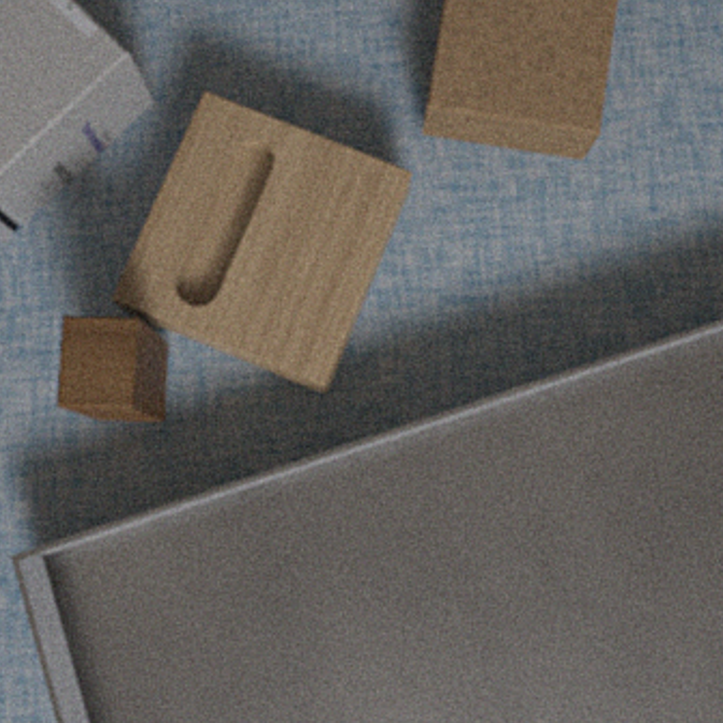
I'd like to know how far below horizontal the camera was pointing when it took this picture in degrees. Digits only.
83
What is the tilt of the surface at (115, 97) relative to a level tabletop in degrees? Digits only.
90
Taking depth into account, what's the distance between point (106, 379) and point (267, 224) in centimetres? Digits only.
7.7
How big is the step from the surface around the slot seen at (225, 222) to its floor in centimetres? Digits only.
0.8
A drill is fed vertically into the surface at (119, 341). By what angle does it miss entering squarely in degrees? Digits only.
0
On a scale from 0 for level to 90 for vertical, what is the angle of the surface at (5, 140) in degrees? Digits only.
0
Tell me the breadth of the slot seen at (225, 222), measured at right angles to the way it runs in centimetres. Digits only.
1.5
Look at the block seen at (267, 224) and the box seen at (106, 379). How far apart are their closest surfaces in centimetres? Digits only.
0.5
